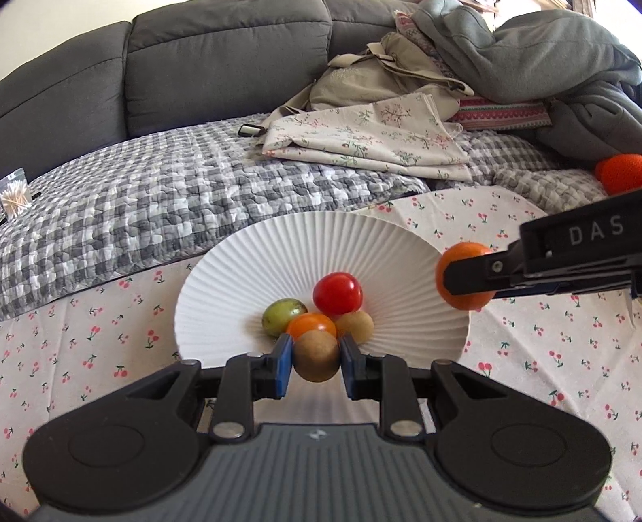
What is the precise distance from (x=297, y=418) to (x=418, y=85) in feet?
2.033

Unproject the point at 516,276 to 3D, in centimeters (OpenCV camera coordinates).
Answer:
(8.0, 0.6, 10.4)

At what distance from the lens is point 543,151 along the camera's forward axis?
1.637ft

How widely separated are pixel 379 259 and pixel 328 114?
1.200 ft

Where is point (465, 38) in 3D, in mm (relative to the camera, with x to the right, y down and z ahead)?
(288, -446, 427)

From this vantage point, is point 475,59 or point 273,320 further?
point 475,59

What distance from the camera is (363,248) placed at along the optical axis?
272 mm

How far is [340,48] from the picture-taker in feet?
2.356

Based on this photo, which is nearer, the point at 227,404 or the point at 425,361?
the point at 227,404

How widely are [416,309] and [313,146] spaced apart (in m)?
0.252

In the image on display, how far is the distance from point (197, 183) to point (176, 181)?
0.097 ft

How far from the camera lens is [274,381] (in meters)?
0.097

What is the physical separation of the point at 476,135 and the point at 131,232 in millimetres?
584

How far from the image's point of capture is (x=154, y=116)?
61.9cm

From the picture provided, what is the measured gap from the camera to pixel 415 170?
0.386 meters

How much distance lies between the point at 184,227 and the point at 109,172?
26.8 cm

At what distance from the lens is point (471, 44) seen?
42.5 cm

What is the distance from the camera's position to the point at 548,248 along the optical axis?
0.082 meters

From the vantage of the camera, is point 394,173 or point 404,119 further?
point 404,119

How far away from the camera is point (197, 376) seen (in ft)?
0.278

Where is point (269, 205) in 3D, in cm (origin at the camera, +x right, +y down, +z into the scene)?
(-5.7, -6.1, 32.8)

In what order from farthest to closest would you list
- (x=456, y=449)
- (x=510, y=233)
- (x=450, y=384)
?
(x=510, y=233), (x=450, y=384), (x=456, y=449)

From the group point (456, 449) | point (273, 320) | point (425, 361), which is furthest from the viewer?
point (273, 320)
